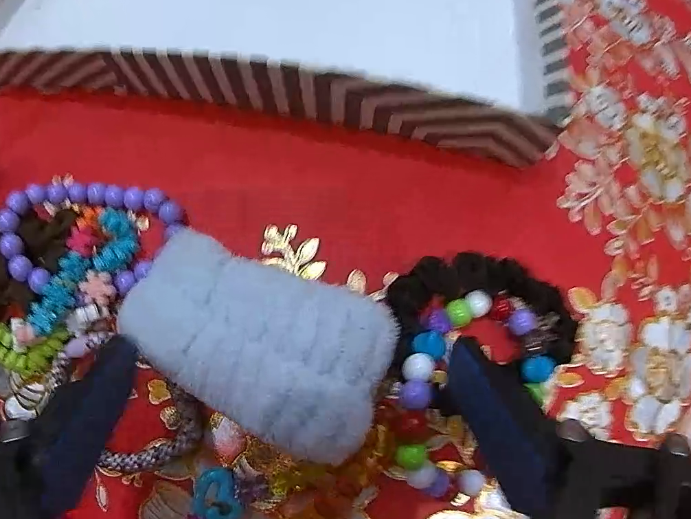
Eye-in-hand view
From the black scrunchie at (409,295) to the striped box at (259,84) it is 9.2 cm.
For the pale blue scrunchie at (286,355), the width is 4.3 cm.
